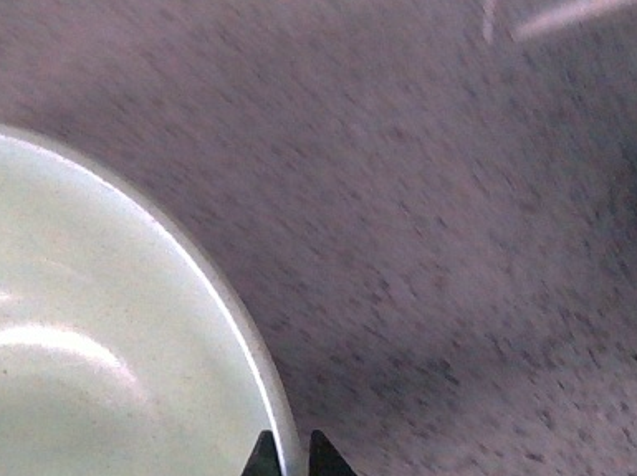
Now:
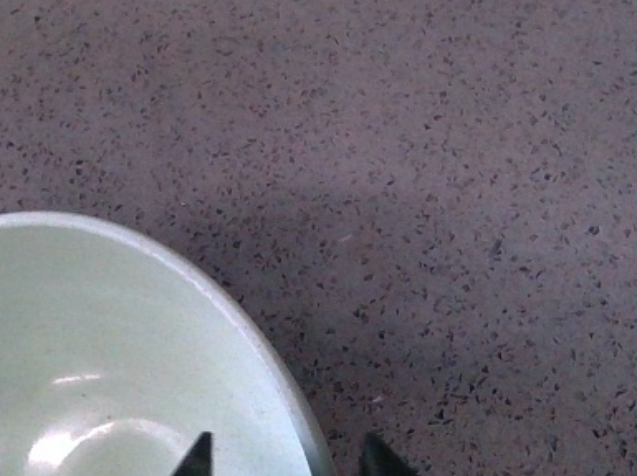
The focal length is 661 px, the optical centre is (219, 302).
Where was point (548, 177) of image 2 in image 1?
hidden
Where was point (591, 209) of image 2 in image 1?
hidden
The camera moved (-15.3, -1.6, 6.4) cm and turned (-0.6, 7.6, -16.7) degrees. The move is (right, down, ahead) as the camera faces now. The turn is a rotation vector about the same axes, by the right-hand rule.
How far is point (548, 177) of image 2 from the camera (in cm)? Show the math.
In image 1: hidden, so can't triangulate
Estimated depth ≈ 19.2 cm
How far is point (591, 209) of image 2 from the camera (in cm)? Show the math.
In image 1: hidden, so can't triangulate
Estimated depth ≈ 18.7 cm
